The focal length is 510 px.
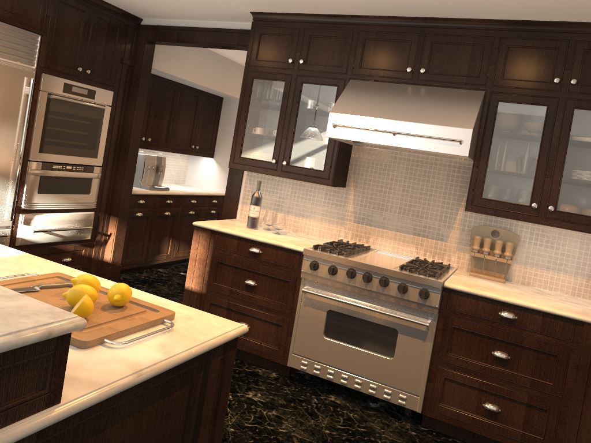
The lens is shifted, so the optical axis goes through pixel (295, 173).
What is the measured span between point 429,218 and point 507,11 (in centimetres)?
148

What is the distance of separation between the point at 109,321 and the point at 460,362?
225 cm

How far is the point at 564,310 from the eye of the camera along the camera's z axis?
2.80 meters

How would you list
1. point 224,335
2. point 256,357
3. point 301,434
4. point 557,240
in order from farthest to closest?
point 256,357
point 557,240
point 301,434
point 224,335

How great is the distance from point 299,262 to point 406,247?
2.78ft

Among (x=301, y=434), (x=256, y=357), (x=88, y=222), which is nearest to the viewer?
(x=301, y=434)

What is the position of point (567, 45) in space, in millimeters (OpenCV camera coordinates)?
(1666, -786, 3127)

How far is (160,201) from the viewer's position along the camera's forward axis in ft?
18.3

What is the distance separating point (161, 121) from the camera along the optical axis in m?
5.82

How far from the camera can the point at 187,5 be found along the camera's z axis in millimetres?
4171

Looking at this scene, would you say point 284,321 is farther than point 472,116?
Yes

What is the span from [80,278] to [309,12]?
2781mm

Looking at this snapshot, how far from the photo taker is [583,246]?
3294mm

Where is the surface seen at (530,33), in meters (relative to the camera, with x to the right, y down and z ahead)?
(1.48, -0.88, 3.21)

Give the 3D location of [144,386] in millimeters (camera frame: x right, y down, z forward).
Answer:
(-385, 543, 1299)

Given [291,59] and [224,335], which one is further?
[291,59]

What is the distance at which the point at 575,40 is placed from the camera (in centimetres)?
311

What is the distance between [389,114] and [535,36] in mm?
1027

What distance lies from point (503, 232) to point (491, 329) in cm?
76

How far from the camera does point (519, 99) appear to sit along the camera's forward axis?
322 cm

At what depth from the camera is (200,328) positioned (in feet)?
5.24

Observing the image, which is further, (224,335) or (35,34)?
(35,34)

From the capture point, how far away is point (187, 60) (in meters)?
5.57
